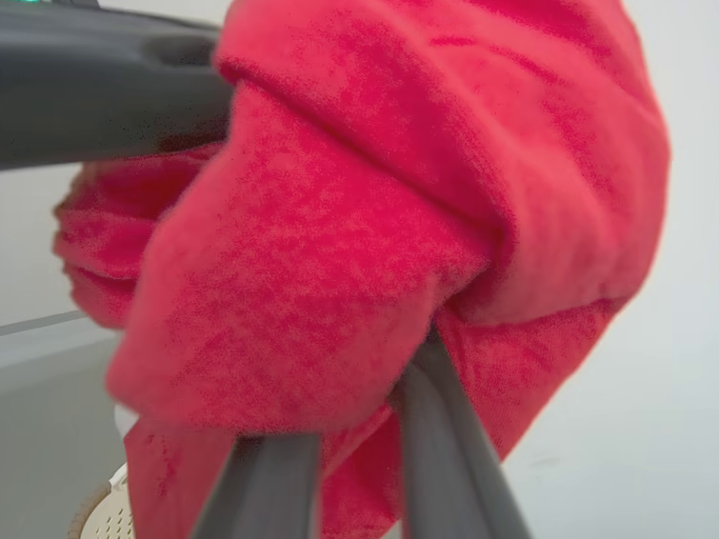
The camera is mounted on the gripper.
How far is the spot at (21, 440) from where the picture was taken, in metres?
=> 0.627 metres
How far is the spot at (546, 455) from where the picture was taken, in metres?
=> 0.607 metres
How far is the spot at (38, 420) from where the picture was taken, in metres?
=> 0.664 metres
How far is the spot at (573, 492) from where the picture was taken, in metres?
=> 0.592 metres
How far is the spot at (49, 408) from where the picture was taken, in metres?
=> 0.686 metres
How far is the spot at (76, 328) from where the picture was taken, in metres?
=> 0.675 metres
